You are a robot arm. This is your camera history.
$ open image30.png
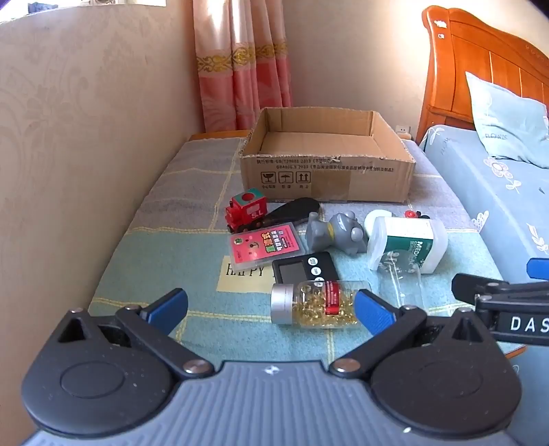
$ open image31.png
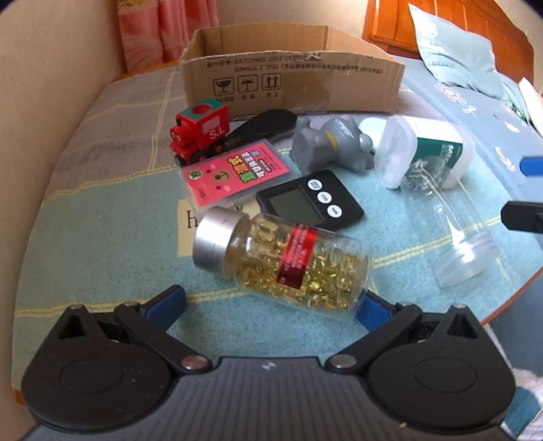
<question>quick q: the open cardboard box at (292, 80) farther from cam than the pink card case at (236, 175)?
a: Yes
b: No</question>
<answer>a</answer>
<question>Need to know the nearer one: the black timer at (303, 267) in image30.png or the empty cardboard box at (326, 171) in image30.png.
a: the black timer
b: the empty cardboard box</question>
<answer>a</answer>
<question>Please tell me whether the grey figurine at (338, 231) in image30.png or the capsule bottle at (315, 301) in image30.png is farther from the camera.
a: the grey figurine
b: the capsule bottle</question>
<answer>a</answer>
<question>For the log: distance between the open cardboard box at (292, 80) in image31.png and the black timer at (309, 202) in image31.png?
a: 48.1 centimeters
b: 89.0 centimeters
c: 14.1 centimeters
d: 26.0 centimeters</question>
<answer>c</answer>
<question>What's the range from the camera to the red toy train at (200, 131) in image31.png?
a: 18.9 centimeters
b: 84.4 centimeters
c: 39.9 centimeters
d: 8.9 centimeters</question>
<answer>a</answer>
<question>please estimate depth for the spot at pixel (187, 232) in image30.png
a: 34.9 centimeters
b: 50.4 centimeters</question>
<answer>a</answer>
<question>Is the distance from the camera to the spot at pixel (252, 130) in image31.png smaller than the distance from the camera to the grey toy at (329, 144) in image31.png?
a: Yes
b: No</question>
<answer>b</answer>
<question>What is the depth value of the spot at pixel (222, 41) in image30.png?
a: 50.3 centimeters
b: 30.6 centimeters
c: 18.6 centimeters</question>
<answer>a</answer>
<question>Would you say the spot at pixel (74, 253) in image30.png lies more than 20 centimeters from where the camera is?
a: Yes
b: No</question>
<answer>a</answer>
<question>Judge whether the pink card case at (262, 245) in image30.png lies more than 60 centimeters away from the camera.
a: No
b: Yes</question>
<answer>a</answer>
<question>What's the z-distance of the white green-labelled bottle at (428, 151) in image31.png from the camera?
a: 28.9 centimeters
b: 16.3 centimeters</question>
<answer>b</answer>
